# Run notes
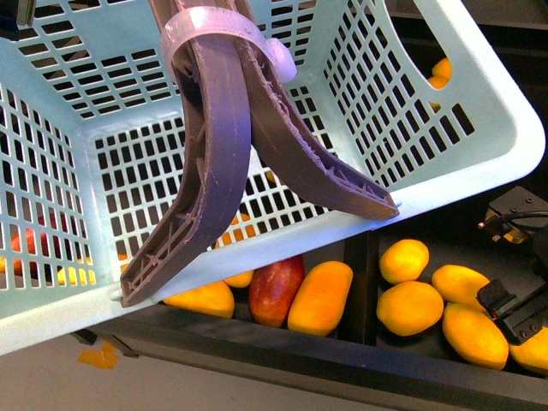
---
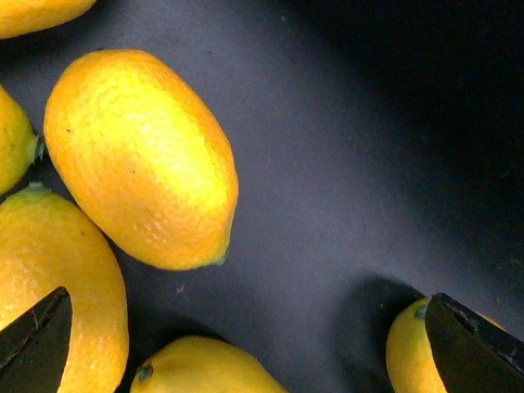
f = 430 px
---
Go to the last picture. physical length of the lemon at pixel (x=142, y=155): 7.6 cm
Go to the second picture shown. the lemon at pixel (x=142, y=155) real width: 5.0 cm
